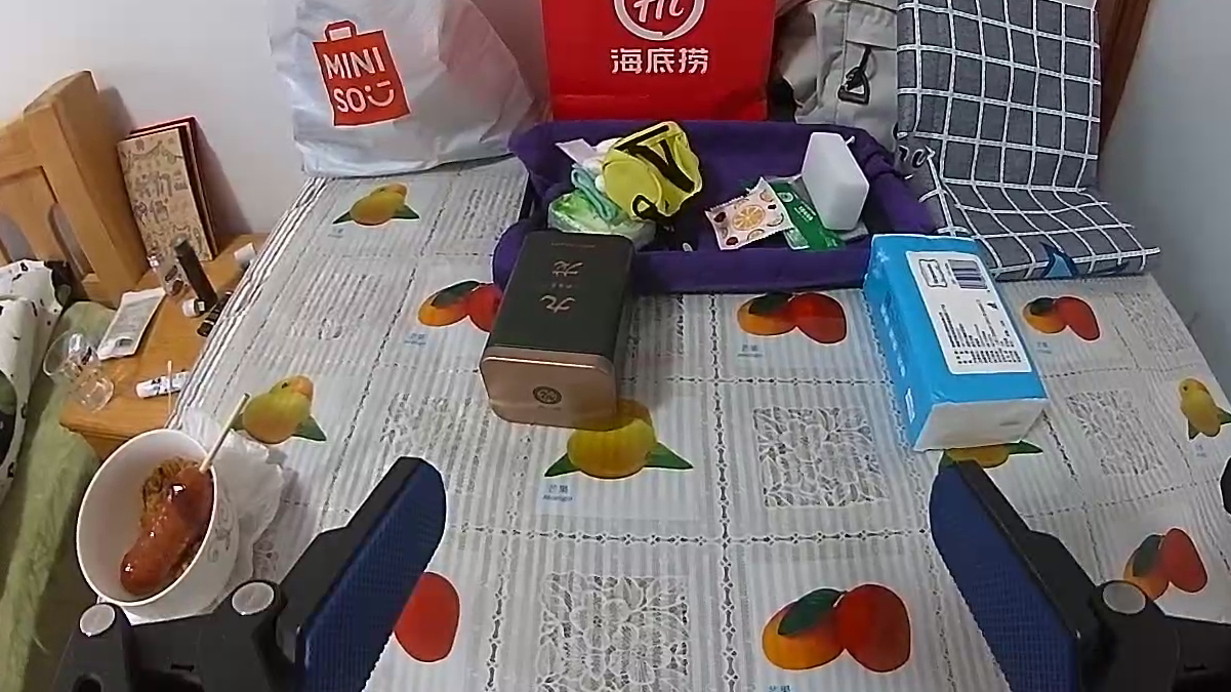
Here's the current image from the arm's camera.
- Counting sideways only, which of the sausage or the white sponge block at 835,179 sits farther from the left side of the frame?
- the white sponge block
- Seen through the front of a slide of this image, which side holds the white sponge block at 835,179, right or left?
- right
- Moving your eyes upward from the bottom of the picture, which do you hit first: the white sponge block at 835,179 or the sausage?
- the sausage
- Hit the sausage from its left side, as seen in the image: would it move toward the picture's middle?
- yes
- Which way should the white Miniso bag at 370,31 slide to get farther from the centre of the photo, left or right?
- left
